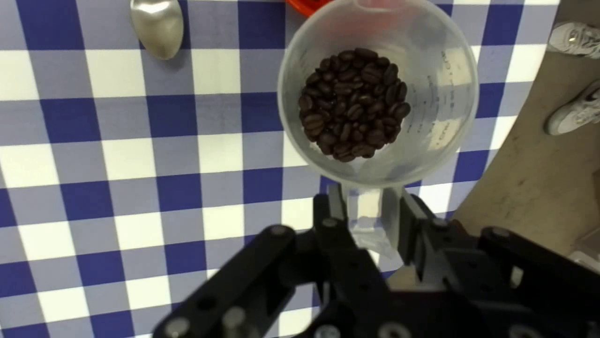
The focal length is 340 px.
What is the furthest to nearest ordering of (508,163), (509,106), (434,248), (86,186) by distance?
(508,163), (509,106), (86,186), (434,248)

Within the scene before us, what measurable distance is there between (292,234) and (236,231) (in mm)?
285

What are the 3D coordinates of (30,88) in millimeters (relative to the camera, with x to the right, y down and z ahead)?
(-234, -70, 299)

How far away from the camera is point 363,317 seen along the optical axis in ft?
0.255

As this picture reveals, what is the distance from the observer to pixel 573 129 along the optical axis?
59.38 inches

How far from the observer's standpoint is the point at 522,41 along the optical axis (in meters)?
0.386

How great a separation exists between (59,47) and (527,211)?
1.888m

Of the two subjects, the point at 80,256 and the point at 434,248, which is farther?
the point at 80,256

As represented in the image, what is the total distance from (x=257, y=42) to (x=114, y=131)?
15.9cm

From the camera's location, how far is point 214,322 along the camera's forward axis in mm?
83

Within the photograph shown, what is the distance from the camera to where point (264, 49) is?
1.080ft

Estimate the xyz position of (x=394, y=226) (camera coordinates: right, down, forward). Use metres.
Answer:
(0.045, 0.027, 0.165)

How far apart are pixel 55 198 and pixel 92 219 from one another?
3.9 cm

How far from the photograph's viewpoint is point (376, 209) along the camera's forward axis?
0.164 meters

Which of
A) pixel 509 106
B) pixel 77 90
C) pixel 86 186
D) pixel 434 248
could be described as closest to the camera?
pixel 434 248

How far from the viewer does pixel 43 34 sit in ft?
0.943

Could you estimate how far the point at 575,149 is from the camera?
1558 millimetres

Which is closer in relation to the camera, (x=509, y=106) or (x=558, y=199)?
(x=509, y=106)

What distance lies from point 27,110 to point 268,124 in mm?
215

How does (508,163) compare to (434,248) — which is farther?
(508,163)

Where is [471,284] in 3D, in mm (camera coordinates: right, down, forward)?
(45, 31, 91)

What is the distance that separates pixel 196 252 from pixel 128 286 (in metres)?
0.084

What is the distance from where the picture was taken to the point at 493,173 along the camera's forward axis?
1502 mm
